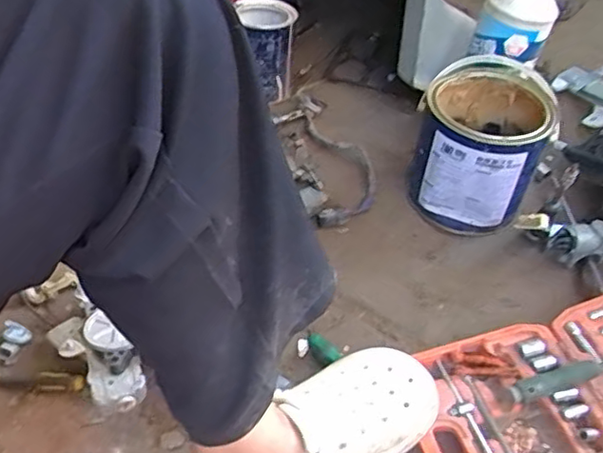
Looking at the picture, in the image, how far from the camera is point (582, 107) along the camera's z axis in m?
0.981

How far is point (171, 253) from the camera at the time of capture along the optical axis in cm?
32.4

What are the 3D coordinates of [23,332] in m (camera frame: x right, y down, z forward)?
(-0.308, 0.117, 0.688)

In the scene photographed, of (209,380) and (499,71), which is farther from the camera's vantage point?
(499,71)

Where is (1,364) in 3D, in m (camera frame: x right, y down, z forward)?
(-0.324, 0.149, 0.673)

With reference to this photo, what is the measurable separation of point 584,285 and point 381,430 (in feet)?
1.078

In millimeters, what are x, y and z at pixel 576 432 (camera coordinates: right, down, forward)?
(267, 200, 604)

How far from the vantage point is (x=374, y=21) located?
1.163 metres

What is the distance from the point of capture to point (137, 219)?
320mm

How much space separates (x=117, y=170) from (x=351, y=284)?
50.5 centimetres

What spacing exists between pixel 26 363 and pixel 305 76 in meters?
0.661

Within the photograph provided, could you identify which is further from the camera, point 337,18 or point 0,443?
point 337,18

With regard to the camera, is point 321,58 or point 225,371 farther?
point 321,58

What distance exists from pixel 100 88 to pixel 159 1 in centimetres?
4.6

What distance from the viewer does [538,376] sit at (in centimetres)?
61.9

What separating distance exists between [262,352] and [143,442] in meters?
0.266

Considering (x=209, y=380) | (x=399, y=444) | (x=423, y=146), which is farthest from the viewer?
(x=423, y=146)

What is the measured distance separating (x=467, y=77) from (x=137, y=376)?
53.7 cm

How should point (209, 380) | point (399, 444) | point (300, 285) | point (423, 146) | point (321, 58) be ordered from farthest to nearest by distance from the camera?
point (321, 58), point (423, 146), point (399, 444), point (300, 285), point (209, 380)

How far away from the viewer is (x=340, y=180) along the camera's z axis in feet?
2.872

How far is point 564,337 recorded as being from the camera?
672 millimetres

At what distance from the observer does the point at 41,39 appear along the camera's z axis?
0.260 metres

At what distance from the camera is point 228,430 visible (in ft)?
1.548
